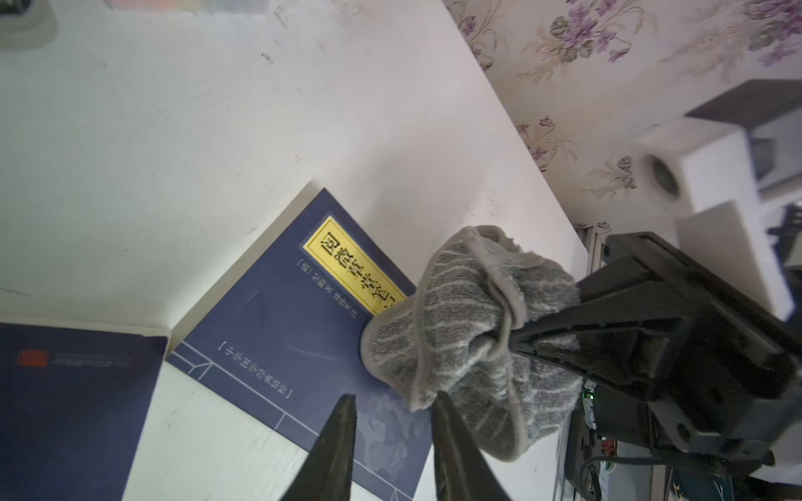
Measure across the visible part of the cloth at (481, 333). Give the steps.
Real size: about 11.6 cm
Opposite edges: (420, 280), (570, 412)
Apparent size = sqrt((570 - 420)^2 + (412 - 280)^2) = 200 px
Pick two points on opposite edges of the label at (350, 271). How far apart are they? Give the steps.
Real size: about 3.2 cm
Opposite edges: (338, 283), (368, 255)
Apparent size = sqrt((368 - 338)^2 + (283 - 255)^2) = 41 px
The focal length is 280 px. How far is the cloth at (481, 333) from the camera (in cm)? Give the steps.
Depth = focal length * real size / apparent size = 280 * 11.6 / 200 = 16.2 cm
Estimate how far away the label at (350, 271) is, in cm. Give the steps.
Depth = focal length * real size / apparent size = 280 * 3.2 / 41 = 21.9 cm
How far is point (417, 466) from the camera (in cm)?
21.0
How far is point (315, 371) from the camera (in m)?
0.183
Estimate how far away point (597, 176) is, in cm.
52.0
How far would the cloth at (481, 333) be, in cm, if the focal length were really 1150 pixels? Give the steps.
Depth = focal length * real size / apparent size = 1150 * 11.6 / 200 = 66.7 cm
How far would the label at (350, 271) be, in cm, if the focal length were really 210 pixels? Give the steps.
Depth = focal length * real size / apparent size = 210 * 3.2 / 41 = 16.4 cm
